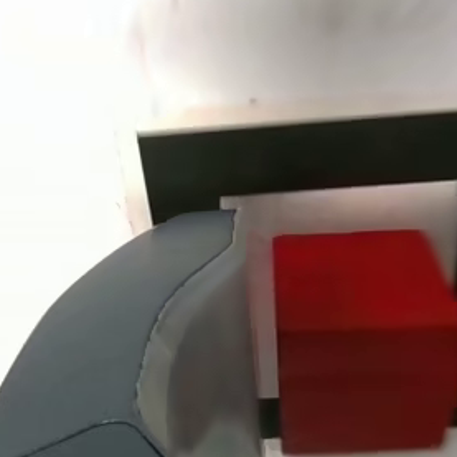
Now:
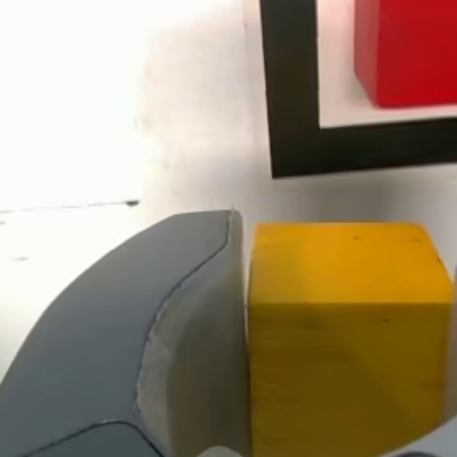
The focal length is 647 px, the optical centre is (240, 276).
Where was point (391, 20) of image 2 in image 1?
[292, 388]
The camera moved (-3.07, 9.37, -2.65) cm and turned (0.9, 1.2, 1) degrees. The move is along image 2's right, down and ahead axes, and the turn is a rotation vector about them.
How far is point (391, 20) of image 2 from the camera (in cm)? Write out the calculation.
In image 1: (292, 388)
Lens distortion: small
Without the rotation = (292, 388) rotated by (-0.9, -1.2, -1) degrees = (281, 398)
Shift in y = 398 - 20 = 378 px
Pixels from centre = 398 - 276 = 122 px
Depth = (focal length * move down - pixels from centre * move ahead) / shift = (647 * 9.37 - 122 * (-2.65)) / 378 = (6062.39 - (-323.3)) / 378 = 6385.69 / 378 = 16.9 cm
